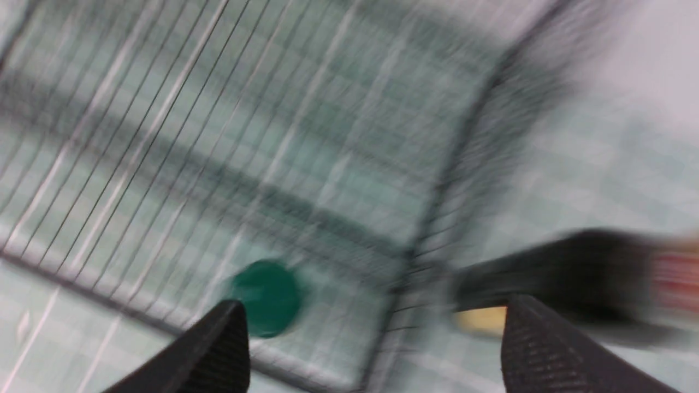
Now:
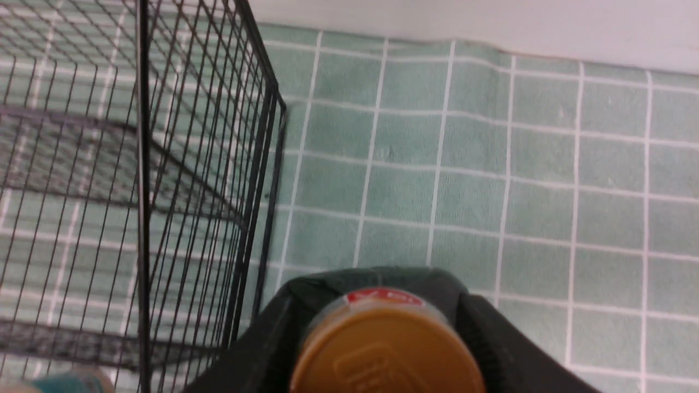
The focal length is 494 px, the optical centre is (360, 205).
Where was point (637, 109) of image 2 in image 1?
out of view
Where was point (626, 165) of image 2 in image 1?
out of view
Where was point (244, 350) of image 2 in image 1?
on the gripper
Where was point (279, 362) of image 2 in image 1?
on the gripper
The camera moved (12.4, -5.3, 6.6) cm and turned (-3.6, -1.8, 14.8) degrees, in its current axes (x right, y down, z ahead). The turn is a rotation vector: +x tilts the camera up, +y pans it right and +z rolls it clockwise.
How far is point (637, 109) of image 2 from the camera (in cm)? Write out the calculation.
Same point in image 1: out of view, so can't triangulate
Depth by eye: about 36.0 cm
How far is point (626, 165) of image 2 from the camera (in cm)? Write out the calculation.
Same point in image 1: out of view, so can't triangulate
Depth by eye: about 35.3 cm
